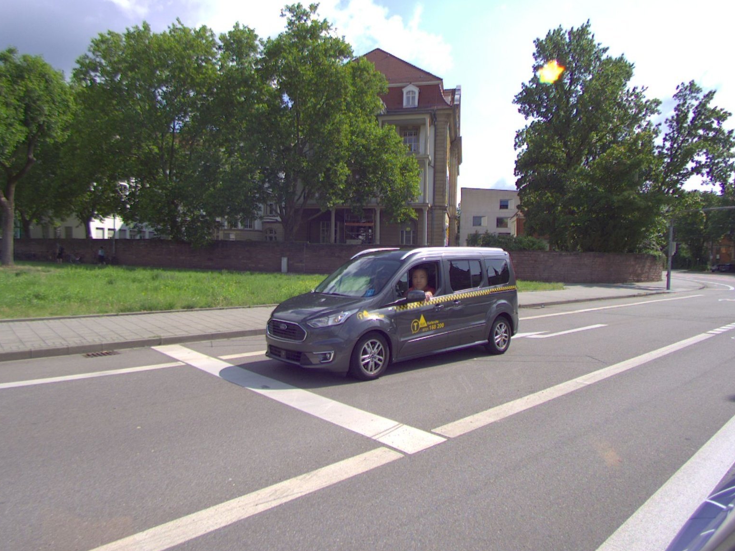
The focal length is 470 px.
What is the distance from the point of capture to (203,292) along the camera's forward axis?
14286 mm

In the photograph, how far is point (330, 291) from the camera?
7.02 meters

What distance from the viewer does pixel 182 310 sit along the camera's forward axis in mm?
11695

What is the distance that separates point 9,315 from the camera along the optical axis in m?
9.35

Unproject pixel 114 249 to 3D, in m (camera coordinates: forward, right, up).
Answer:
(41.51, -22.88, 2.26)

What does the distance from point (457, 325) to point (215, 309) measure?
7136 millimetres

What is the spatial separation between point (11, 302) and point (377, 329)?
9.24 metres

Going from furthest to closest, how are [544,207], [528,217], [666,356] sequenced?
[528,217] > [544,207] > [666,356]

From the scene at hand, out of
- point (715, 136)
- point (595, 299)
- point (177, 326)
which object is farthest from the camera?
point (715, 136)

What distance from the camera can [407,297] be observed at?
21.9 feet

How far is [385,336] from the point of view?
6.62m

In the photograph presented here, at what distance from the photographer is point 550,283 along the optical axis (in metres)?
29.4

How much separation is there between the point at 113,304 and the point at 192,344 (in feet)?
14.5

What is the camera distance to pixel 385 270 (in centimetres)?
813

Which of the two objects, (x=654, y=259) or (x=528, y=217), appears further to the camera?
(x=528, y=217)

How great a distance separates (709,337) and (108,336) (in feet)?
39.8

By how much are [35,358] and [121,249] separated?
38351mm

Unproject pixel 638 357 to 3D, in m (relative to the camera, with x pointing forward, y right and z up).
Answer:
(8.09, 4.43, -1.30)

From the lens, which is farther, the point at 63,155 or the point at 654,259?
the point at 654,259

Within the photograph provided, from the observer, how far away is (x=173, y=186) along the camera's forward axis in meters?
39.8

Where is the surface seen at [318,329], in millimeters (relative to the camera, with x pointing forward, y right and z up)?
(6026, -630, -655)

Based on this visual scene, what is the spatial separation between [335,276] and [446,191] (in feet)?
133

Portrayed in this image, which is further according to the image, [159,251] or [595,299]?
[159,251]
